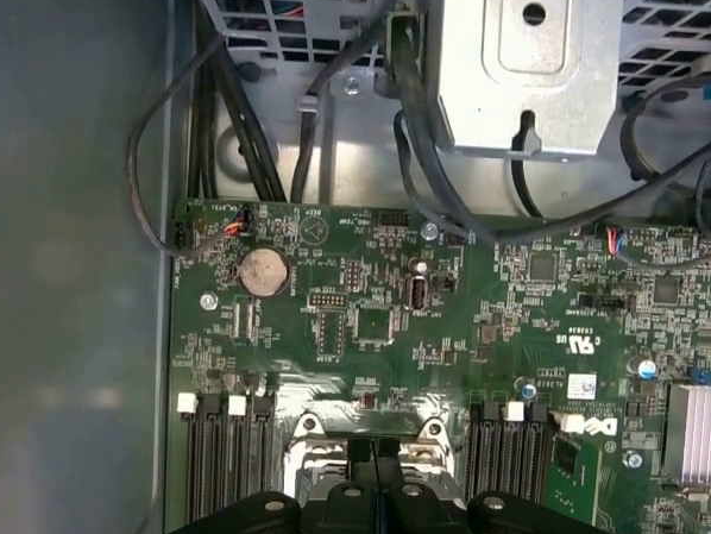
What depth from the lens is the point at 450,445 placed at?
0.687 feet

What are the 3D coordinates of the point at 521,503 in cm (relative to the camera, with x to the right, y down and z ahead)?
(3.8, 5.5, 10.8)

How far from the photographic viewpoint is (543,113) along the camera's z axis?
126 millimetres

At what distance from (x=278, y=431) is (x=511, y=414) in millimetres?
100

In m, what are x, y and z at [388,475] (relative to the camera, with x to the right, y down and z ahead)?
(0.009, 0.056, 0.127)

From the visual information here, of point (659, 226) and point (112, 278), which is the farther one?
point (659, 226)

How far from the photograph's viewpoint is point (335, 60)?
0.198 metres

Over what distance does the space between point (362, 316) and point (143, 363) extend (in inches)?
3.59

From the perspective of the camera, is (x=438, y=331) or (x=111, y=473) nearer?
(x=111, y=473)

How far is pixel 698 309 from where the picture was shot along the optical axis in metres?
0.215

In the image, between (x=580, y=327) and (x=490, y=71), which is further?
(x=580, y=327)

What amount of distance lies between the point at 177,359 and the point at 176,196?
7.1cm

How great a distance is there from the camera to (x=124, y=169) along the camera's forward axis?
0.157 m

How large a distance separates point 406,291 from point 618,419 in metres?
0.115

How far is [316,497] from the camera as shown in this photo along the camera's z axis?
115 mm

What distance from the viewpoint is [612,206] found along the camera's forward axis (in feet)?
0.653

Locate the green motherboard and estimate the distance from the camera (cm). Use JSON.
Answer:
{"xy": [446, 330], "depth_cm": 21.0}

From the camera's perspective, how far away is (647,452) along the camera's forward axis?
21.6 cm
